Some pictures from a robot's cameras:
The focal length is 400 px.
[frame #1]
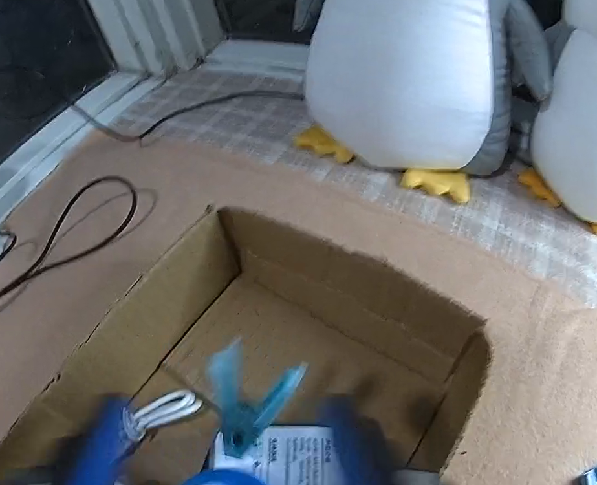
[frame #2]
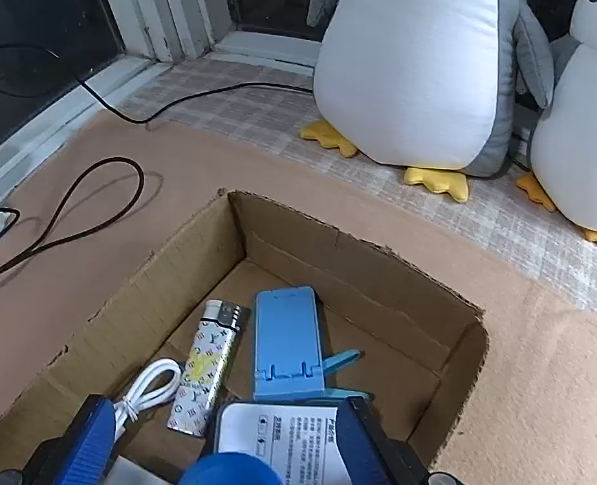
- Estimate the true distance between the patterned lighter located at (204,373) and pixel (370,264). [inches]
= 4.3
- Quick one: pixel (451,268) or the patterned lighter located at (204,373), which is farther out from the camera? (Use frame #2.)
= pixel (451,268)
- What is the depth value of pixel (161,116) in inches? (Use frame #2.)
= 16.6
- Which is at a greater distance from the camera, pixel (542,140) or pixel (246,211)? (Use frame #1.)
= pixel (542,140)
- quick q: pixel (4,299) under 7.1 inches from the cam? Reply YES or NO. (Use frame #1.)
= NO
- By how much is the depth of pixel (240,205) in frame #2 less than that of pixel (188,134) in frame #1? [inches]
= 6.3
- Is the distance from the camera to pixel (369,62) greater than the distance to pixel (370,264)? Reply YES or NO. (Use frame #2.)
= YES
